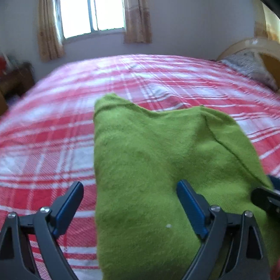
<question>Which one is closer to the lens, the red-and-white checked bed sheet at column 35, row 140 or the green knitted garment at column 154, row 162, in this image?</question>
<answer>The green knitted garment</answer>
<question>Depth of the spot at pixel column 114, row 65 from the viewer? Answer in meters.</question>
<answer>0.619 meters</answer>
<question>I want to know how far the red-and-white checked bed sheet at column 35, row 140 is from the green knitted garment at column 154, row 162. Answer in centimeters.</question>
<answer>21.7 centimeters</answer>
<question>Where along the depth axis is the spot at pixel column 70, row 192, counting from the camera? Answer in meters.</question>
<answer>0.082 meters</answer>
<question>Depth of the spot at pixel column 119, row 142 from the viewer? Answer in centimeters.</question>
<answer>12.9 centimeters</answer>
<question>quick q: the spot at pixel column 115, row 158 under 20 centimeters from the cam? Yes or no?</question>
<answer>Yes</answer>
